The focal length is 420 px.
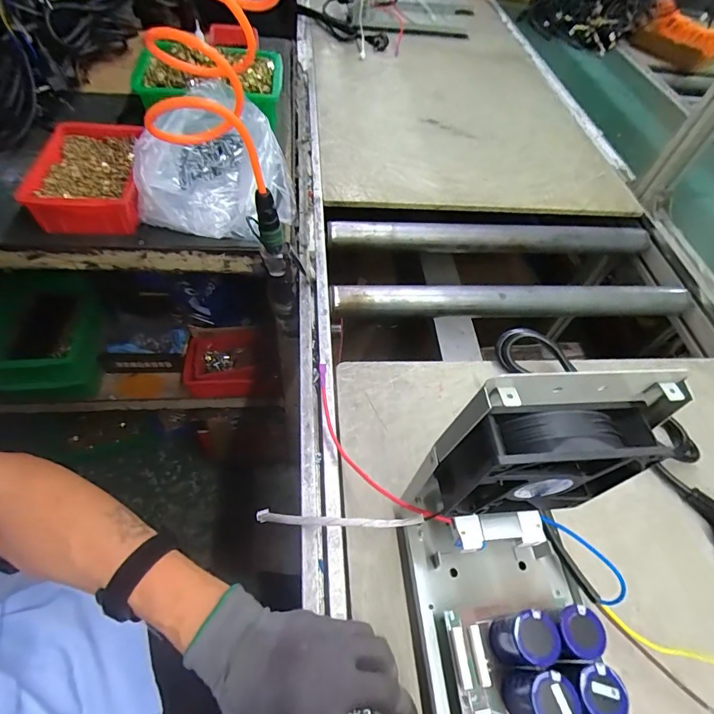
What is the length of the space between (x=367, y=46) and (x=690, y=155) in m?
0.769

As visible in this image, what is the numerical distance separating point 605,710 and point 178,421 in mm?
1092

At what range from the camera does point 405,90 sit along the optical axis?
0.942 meters

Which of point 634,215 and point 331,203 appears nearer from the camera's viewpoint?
point 331,203

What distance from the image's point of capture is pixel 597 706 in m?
0.286

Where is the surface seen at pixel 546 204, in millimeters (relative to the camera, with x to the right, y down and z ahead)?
(351, -282, 782)

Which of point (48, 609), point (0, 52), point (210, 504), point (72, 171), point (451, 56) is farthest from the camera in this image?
point (210, 504)

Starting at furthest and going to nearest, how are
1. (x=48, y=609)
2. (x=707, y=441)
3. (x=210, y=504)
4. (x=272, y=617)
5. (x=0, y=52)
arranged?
(x=210, y=504), (x=0, y=52), (x=707, y=441), (x=48, y=609), (x=272, y=617)

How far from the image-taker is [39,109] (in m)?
0.689

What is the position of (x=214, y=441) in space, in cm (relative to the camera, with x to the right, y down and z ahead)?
(-40.3, 23.7, 119.3)

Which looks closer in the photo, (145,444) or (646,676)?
(646,676)

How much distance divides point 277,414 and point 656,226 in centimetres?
84.6

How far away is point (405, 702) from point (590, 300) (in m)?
0.607

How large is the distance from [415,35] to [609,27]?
2.315ft

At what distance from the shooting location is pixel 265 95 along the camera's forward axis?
0.732m

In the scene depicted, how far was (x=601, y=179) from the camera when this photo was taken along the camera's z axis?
0.843 meters

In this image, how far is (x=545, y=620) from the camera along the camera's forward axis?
314 millimetres

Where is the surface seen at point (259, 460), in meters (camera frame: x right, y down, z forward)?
(-0.267, 0.284, 1.155)

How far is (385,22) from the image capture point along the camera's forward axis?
3.777 ft

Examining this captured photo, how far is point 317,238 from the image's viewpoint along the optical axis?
66.5 centimetres

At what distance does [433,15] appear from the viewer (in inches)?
47.56

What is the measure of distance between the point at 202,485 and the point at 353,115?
99.2cm

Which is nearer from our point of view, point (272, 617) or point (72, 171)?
point (272, 617)
